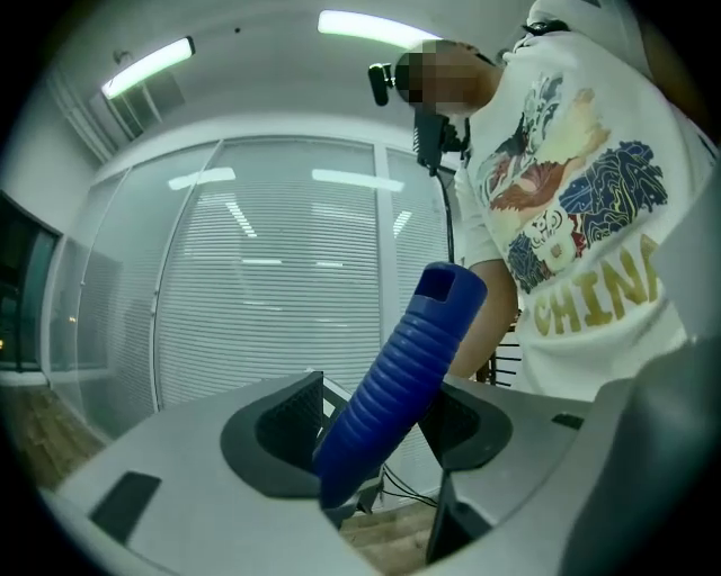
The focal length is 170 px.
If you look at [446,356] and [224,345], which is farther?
[224,345]

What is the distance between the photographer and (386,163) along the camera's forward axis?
1089 mm

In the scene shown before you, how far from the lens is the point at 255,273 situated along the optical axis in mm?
766

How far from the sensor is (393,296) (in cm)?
91.3

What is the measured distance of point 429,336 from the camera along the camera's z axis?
7.1 centimetres

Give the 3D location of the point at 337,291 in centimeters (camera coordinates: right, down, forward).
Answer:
(-14.1, 0.6, 84.9)

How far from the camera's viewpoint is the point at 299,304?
0.79 metres

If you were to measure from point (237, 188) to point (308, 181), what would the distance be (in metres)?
0.45

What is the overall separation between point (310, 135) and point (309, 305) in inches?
49.56

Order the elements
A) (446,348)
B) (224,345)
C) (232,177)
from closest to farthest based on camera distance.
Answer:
1. (446,348)
2. (224,345)
3. (232,177)

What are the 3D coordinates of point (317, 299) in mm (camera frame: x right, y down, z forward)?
(-237, 45, 818)

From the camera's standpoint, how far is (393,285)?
925 mm

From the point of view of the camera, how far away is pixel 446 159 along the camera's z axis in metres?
1.29

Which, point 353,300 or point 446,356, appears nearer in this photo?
point 446,356

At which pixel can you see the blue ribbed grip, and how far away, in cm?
(404,370), 7.0 cm

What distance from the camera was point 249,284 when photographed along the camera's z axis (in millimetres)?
752

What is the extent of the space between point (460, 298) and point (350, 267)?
0.83 meters

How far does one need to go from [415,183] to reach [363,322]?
105.8 cm
